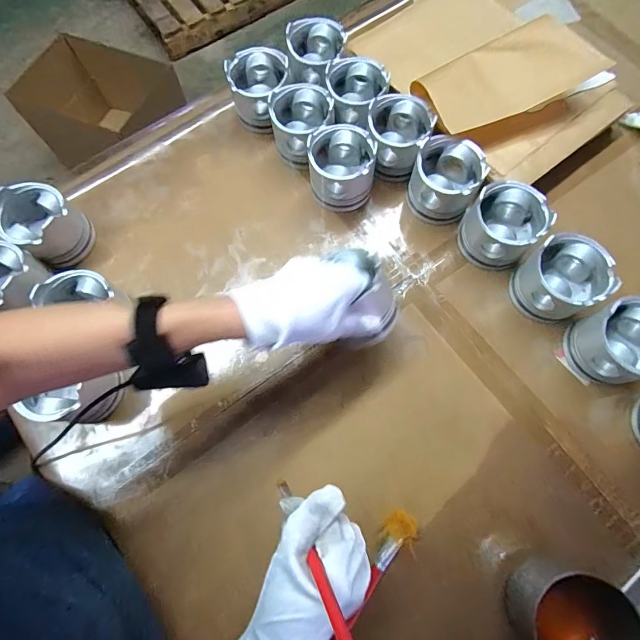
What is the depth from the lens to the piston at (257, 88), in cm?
60.0
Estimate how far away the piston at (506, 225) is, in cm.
51.3
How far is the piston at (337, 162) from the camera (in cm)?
55.2
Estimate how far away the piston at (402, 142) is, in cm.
56.5
